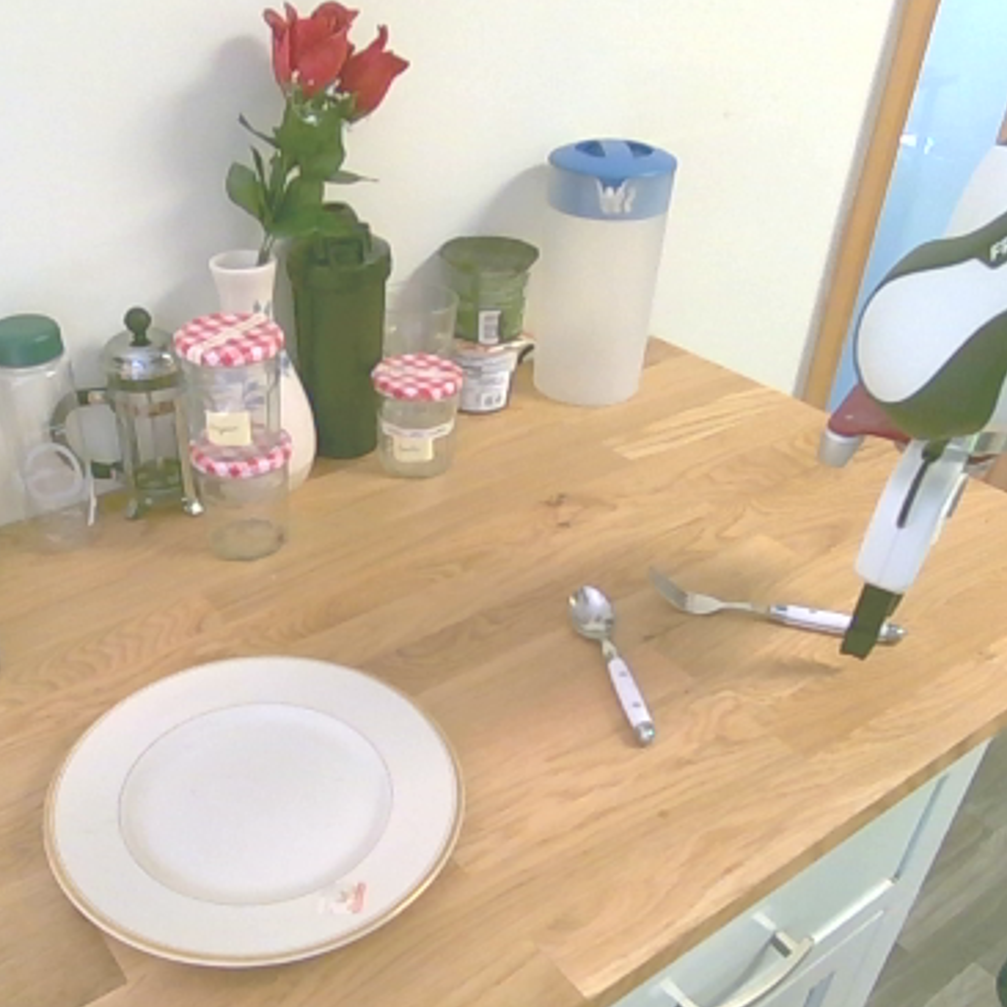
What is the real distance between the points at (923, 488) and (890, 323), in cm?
13.7
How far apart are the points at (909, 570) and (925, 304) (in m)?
0.192
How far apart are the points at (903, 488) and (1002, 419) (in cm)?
10.8
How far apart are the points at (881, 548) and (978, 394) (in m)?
0.158
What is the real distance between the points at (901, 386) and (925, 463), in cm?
10.6
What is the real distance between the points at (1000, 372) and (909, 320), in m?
0.050
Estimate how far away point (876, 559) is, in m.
0.666
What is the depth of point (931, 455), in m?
0.630
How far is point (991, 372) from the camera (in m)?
0.508
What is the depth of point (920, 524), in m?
0.643
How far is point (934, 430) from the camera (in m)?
0.547
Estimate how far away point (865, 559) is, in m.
0.670
